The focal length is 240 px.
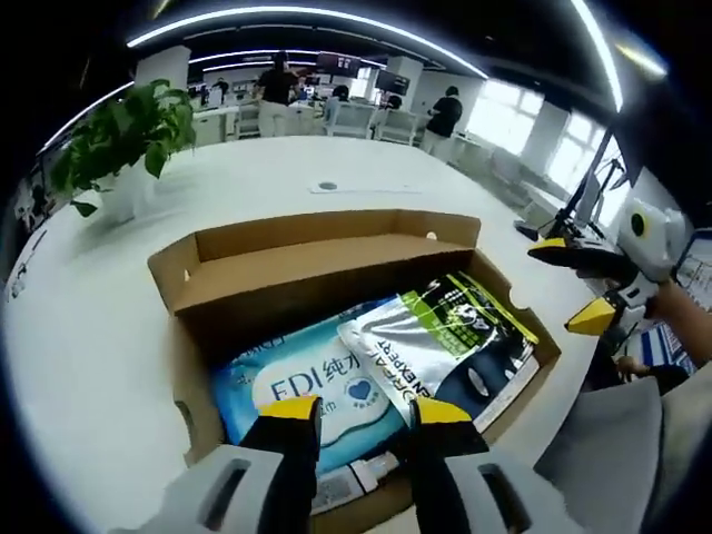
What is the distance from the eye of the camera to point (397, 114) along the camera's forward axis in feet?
7.92

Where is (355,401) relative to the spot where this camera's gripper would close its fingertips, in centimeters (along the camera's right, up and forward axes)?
(-0.6, -2.7, 2.8)

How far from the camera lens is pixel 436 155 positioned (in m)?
3.10

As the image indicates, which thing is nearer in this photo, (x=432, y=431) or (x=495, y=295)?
(x=432, y=431)

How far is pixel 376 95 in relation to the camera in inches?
103.24

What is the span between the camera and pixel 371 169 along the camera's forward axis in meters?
0.62

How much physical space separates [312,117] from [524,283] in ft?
9.84

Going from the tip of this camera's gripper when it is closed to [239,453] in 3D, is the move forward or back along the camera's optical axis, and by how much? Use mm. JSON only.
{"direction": "back", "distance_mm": 74}

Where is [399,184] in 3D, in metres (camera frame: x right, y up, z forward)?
(0.088, 0.286, 0.578)

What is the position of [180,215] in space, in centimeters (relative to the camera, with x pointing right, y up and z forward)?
(-34.9, 14.1, 31.8)

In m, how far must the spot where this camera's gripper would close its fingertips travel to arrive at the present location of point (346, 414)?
0.04

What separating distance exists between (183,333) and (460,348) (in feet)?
0.67

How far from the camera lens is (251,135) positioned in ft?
6.97

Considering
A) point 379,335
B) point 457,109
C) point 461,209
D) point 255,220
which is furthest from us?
point 457,109

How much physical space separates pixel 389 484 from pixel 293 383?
0.12 meters

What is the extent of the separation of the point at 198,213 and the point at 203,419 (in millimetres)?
384

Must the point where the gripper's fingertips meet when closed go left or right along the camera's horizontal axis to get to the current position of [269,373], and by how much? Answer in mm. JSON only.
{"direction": "left", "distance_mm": 70}

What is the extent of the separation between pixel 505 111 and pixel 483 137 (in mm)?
819

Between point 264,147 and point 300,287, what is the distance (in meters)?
0.75

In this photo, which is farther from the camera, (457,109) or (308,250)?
(457,109)

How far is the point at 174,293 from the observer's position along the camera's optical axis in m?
0.13

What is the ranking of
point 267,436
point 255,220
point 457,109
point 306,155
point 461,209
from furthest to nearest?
point 457,109 → point 306,155 → point 461,209 → point 255,220 → point 267,436

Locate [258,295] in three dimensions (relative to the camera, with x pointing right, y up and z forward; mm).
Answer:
(-73, -3, 147)

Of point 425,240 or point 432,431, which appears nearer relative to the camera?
point 432,431

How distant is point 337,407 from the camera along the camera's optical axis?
14.7cm

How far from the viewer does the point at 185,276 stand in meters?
0.16

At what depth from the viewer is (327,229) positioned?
1.015 ft
